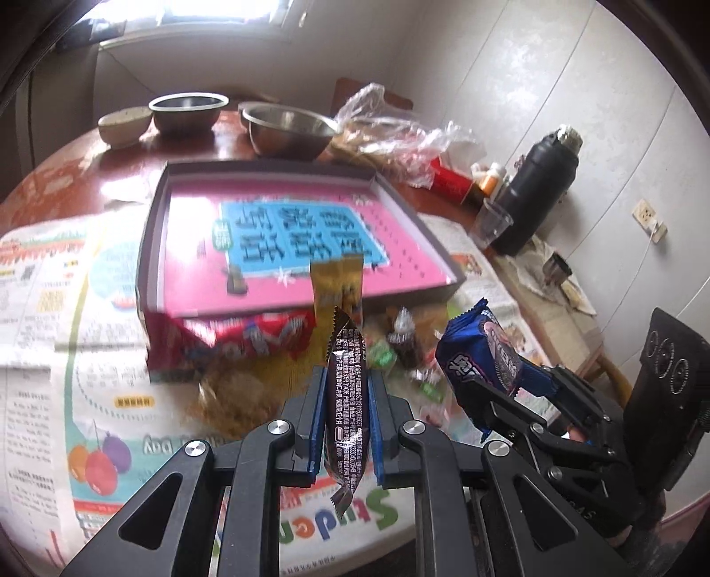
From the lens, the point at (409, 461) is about 70 millimeters away.
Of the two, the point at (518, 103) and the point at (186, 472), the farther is the point at (518, 103).
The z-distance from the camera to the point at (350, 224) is 321 millimeters.
